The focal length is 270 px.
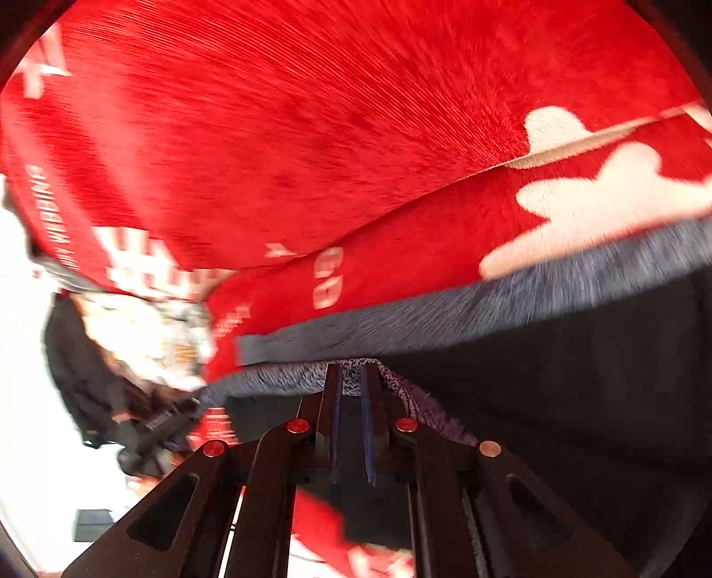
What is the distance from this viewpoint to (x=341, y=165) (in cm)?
14.9

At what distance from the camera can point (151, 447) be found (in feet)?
0.672

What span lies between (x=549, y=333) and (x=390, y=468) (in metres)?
0.103

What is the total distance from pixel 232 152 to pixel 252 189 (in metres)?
0.036

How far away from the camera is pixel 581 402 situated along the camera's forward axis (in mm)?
95

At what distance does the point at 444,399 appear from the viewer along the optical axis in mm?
147

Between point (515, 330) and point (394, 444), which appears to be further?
point (515, 330)

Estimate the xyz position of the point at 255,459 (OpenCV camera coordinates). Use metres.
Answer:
(-0.026, 0.042, 0.061)

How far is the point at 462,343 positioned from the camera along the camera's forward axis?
5.70 inches

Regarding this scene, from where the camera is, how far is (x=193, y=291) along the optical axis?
1.434 ft

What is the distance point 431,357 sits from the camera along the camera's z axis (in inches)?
6.21

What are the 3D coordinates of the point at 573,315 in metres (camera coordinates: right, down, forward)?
(0.108, 0.007, 0.104)

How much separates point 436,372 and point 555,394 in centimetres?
7.2

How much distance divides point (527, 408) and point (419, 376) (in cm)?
6.9

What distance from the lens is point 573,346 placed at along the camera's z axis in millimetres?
102

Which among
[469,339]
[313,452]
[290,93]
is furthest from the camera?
[469,339]

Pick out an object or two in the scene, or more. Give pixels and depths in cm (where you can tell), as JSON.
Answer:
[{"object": "red blanket", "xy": [311, 133], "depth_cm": 12.6}, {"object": "blurred person", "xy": [89, 378]}]

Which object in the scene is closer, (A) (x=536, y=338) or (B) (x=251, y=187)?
(A) (x=536, y=338)
